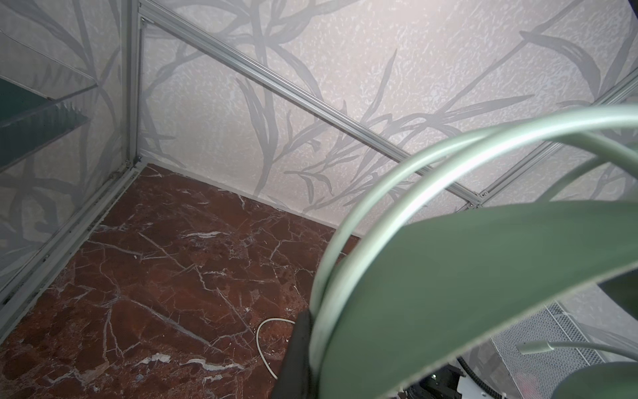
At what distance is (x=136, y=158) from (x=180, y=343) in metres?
0.539

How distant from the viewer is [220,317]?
1.711 ft

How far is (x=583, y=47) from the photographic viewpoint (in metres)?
0.599

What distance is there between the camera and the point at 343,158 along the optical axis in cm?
78.0

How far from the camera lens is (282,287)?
65.0 cm

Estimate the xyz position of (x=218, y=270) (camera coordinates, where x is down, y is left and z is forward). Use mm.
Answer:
(177, 262, 587)

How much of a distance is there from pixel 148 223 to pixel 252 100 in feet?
1.345

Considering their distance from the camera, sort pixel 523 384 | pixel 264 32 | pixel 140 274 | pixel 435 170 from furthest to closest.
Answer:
1. pixel 523 384
2. pixel 264 32
3. pixel 140 274
4. pixel 435 170

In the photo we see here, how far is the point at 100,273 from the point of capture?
0.462 metres

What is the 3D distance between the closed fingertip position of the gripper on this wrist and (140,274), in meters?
0.571

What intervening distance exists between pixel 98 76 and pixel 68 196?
0.262 m

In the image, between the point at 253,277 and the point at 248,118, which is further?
the point at 248,118

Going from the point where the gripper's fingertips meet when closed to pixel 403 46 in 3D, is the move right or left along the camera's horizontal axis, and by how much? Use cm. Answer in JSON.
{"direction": "right", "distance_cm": 22.0}

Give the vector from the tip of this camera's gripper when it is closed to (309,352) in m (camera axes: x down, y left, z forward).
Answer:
(-0.004, 0.002, -0.021)

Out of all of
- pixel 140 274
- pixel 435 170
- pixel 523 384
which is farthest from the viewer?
pixel 523 384

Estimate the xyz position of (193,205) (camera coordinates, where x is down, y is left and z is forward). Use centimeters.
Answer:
(1.9, 37.3, 67.3)

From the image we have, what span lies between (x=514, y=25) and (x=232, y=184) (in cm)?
90.9

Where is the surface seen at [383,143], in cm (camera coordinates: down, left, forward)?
(-16.1, -20.8, 70.3)

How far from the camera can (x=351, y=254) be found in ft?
0.219

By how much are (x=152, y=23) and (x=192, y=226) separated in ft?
1.514

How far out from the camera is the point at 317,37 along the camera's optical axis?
1.802 ft

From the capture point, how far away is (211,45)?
20.66 inches

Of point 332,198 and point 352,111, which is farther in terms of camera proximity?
point 332,198

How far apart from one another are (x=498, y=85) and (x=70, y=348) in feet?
3.699

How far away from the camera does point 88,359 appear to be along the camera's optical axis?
0.382 metres

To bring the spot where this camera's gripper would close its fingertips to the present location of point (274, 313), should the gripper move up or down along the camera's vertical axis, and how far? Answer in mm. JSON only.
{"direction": "down", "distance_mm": 232}

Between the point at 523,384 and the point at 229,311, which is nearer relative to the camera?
the point at 229,311
